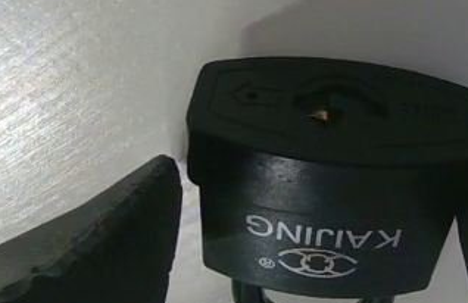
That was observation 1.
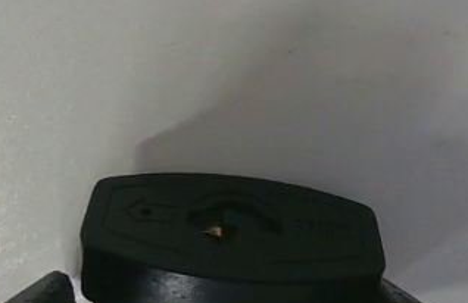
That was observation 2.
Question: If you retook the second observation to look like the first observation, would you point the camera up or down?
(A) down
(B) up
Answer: A

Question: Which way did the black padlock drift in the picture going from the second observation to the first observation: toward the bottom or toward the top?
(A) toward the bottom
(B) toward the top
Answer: B

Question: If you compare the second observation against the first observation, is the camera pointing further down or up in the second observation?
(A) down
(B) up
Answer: B

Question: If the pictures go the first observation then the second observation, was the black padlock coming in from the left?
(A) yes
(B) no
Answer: B

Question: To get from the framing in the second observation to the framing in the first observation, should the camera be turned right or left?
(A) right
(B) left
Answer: B

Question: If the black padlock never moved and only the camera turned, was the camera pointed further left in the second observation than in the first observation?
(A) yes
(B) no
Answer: B

